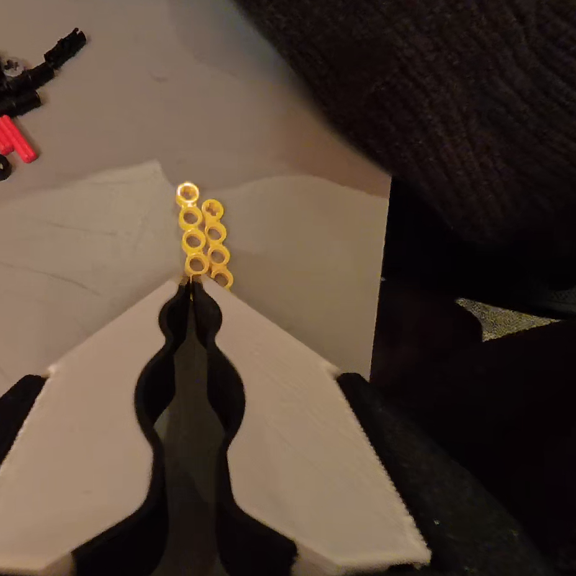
### Range to the spot at column 342, row 143? Give it in millimetres. Number only.
203

### Please tell me the depth of the spot at column 233, row 139 as seen from the camera. Give it in millimetres. Number only.
183

### I'd like the distance from the camera to the spot at column 475, row 48. Give it in millimetres. Number only.
184

